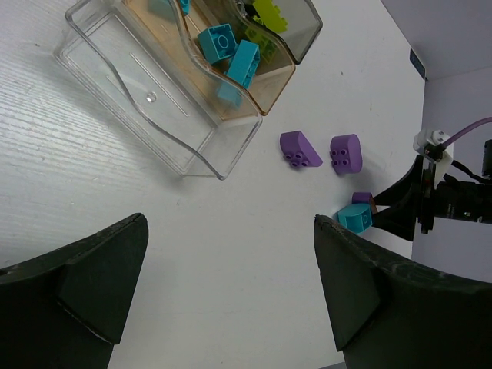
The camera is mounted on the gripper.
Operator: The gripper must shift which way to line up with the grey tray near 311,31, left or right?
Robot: Right
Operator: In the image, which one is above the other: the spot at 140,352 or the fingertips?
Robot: The fingertips
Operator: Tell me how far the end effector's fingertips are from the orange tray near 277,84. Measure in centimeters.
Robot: About 22.1 cm
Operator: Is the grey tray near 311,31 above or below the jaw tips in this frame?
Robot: Above
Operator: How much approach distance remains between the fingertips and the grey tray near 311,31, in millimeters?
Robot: About 293 mm
